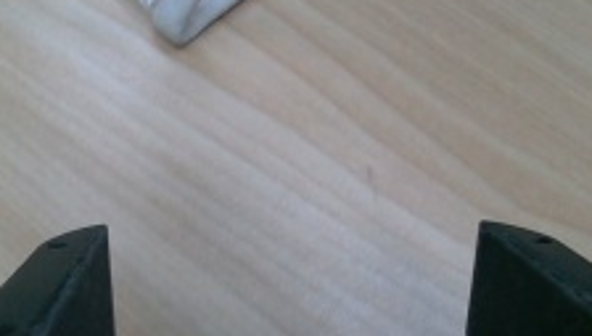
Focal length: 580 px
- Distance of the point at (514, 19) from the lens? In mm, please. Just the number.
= 194
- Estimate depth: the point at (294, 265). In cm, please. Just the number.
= 13.3
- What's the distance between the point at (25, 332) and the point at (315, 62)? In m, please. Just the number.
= 0.121
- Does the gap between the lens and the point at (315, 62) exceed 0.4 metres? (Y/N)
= N
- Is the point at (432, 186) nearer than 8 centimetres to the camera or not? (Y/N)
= N
